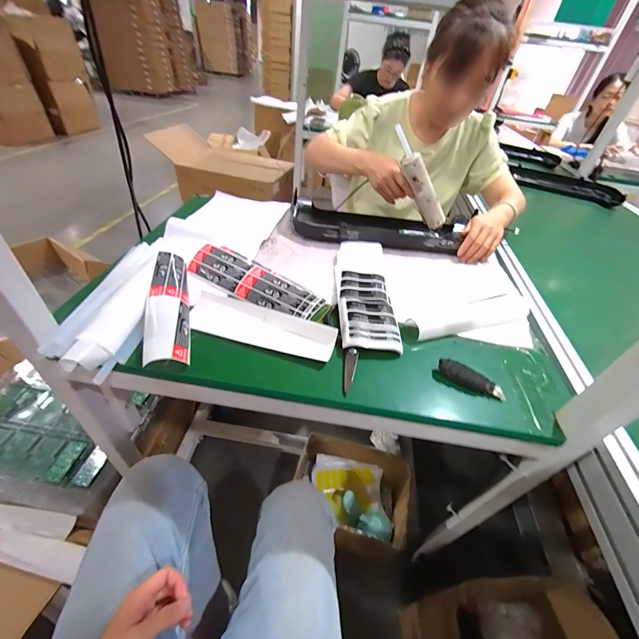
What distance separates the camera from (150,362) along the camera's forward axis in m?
0.41

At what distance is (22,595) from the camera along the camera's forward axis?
0.59 meters

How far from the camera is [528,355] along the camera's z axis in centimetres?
52.3

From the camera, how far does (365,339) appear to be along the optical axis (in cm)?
47.5

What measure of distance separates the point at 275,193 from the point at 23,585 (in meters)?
1.95

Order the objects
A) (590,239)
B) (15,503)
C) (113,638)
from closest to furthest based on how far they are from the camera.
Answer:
1. (113,638)
2. (15,503)
3. (590,239)

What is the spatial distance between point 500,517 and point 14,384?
5.093 ft

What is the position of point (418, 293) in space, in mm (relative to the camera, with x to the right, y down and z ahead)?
(189, -49, 592)

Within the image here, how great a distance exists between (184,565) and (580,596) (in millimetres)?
960

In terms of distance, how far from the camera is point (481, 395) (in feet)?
1.47

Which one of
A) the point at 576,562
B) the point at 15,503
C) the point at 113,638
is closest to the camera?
the point at 113,638

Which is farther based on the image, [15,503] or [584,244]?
[584,244]

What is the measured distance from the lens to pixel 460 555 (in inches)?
41.56

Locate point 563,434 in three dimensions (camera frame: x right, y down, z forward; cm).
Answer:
(32.5, 15.3, 41.4)

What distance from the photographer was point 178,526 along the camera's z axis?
47.2 cm

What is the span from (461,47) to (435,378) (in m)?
0.68

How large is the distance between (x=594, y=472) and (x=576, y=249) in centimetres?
213.5

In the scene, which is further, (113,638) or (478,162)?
(478,162)

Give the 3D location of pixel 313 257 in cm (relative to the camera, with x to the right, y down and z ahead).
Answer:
(-1.3, -13.2, 66.4)

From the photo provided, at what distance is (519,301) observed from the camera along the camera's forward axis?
591mm

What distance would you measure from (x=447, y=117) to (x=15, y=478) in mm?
1352

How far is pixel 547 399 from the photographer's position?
0.46m

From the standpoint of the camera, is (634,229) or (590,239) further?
(590,239)
